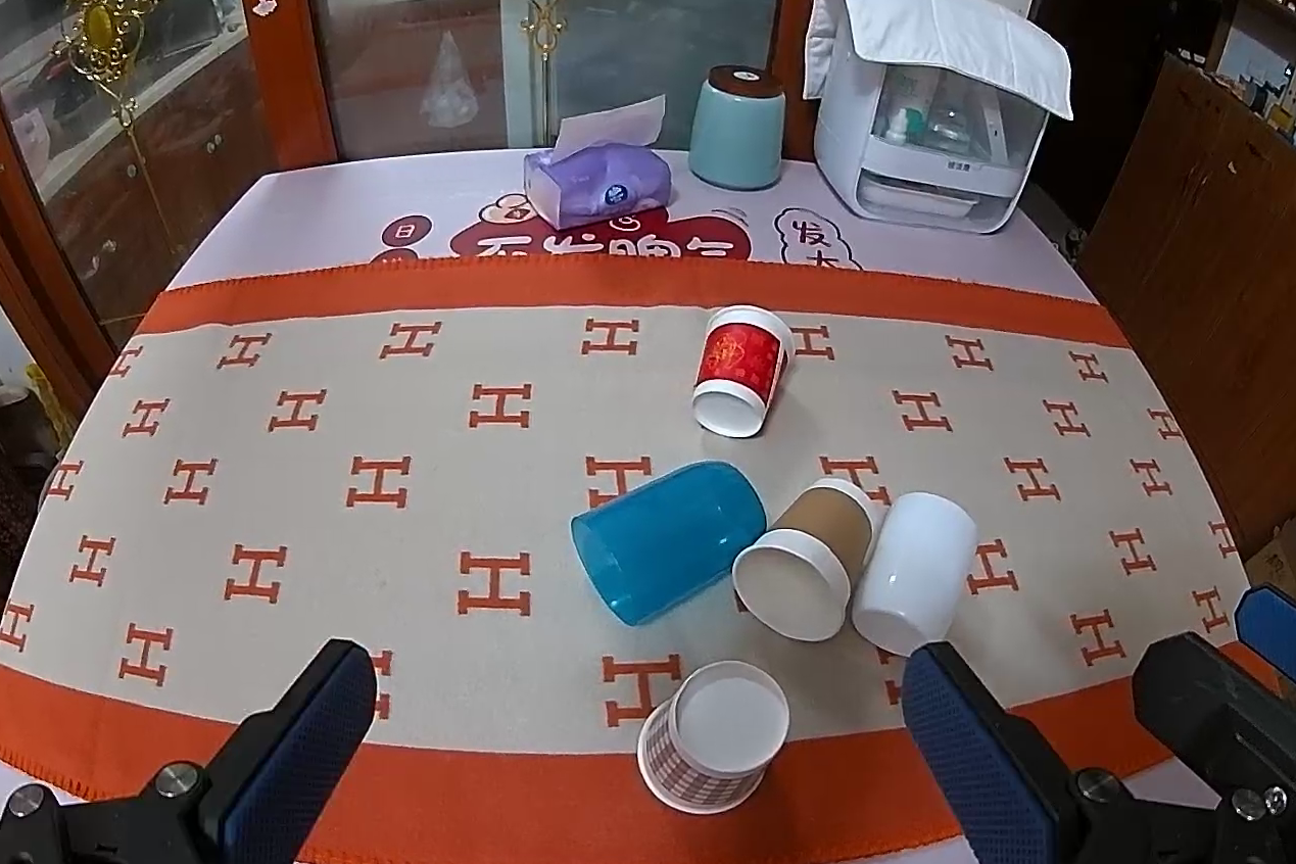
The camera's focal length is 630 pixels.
The teal canister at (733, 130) vs the red paper cup at (750, 341): which one is larger in actual size?
=> The teal canister.
Should the white cup at (909, 595) go left or right if it is to be horizontally centred in this photo?
=> Left.
What camera-frame translation would place the red paper cup at (750, 341) exactly where the white cup at (909, 595) is (left/right, up/down, forward/back)?
=> Right by 75 mm, down by 162 mm and back by 102 mm.
Is the blue plastic cup at (648, 549) small enough across to fit between gripper fingers set to 200 mm? Answer yes or no.
=> Yes.
The blue plastic cup at (648, 549): which way does the white cup at (909, 595) have to move to get there, right or left?
=> Left.
